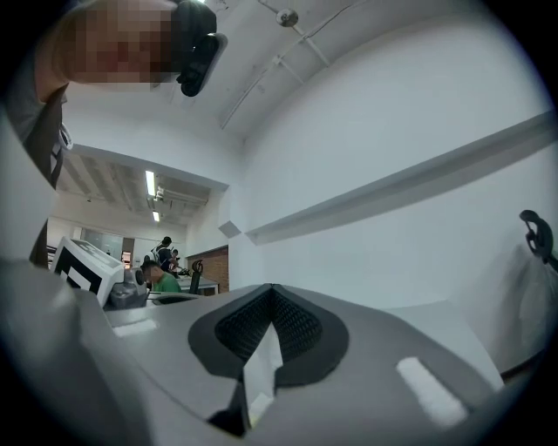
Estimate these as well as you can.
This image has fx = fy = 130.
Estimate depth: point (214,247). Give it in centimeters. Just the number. 232.5
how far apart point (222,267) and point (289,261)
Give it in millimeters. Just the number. 1671
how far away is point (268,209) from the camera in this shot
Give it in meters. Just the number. 1.233
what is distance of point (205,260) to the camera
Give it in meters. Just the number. 3.090
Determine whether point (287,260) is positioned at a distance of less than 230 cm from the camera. yes
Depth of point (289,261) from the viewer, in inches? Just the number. 44.7
